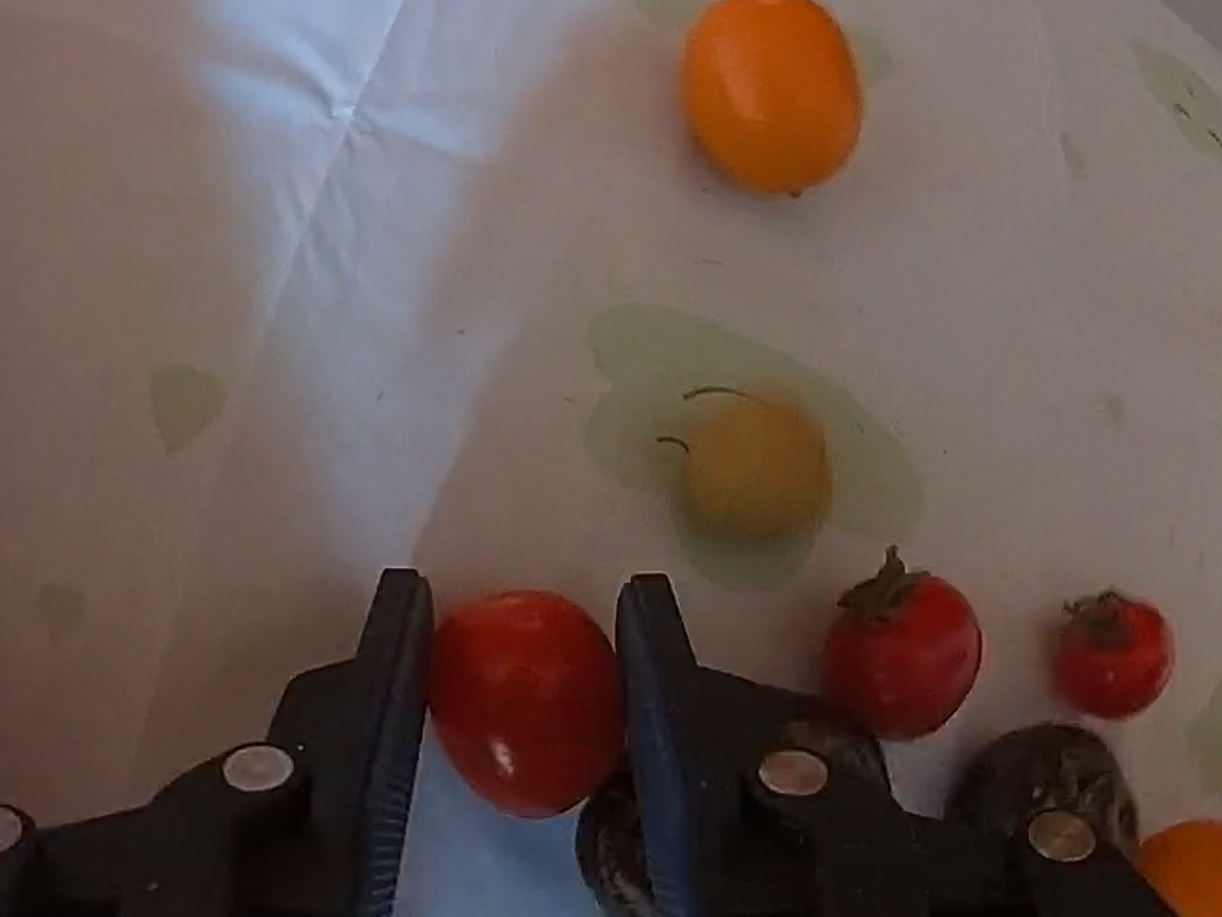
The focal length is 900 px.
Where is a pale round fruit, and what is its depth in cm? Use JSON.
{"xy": [756, 454], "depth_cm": 14.5}
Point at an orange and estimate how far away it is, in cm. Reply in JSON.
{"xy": [773, 92], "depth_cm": 15.0}
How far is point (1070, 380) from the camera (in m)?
0.183
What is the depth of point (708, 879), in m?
0.067
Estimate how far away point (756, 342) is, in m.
0.160
